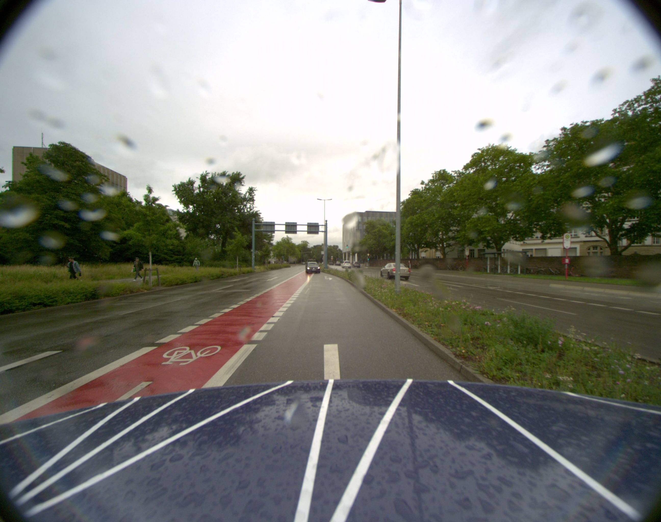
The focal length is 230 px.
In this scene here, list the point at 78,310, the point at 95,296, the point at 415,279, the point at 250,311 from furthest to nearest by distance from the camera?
the point at 415,279, the point at 95,296, the point at 78,310, the point at 250,311

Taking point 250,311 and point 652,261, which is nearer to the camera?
point 250,311

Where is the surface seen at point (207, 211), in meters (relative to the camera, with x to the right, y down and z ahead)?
(-21.56, -8.98, 40.38)

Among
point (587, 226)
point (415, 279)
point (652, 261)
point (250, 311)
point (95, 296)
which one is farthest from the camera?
point (587, 226)

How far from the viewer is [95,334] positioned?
5.72m

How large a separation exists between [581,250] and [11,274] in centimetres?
7712

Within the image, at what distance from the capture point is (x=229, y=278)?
75.4ft

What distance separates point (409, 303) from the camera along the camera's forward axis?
806 centimetres

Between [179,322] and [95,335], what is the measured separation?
1744 millimetres

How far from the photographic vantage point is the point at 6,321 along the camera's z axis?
6.82 metres

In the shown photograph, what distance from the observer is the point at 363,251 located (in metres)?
73.8

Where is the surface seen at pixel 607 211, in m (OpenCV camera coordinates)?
(23.26, -4.42, 19.59)

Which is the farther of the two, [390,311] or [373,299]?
[373,299]

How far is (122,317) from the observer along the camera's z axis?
750 cm

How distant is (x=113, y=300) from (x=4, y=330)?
3338 mm

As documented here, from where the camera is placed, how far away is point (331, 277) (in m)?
22.8

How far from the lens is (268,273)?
31.9 metres

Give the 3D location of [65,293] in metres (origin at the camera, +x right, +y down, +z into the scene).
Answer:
(-10.18, 1.13, 8.87)

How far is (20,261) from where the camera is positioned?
21.5 metres

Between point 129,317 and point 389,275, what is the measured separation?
17.1 meters

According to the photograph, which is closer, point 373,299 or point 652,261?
point 373,299

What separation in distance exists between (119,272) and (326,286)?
17765mm

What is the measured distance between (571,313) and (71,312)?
17.6 meters
